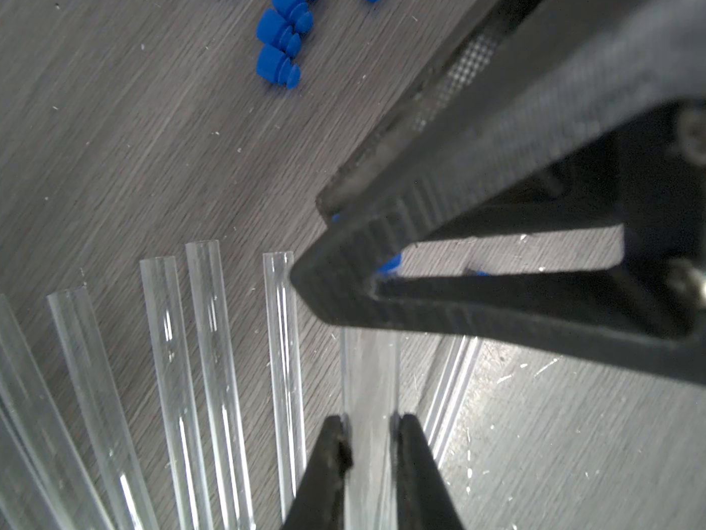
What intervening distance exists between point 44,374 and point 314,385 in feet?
0.452

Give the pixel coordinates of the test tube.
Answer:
(370, 372)

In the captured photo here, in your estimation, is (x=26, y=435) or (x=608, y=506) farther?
(x=608, y=506)

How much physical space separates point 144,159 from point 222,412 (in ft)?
0.432

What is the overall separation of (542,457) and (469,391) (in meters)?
0.056

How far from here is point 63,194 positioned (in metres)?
0.177

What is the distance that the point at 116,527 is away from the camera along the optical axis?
181 millimetres

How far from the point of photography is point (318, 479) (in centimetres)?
6.6

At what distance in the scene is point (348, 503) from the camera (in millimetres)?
67

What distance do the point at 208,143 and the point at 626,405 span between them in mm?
276

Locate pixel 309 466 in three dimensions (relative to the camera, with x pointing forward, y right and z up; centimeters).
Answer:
(7.0, -0.9, -3.8)

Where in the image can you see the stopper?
(390, 262)

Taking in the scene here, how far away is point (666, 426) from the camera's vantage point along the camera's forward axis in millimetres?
200

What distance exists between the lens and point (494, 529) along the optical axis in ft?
0.635

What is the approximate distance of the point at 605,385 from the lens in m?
0.197

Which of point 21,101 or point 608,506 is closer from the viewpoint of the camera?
point 21,101

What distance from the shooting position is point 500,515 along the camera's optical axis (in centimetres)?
19.4

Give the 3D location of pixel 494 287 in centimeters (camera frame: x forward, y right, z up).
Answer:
(6.0, 2.6, -0.4)
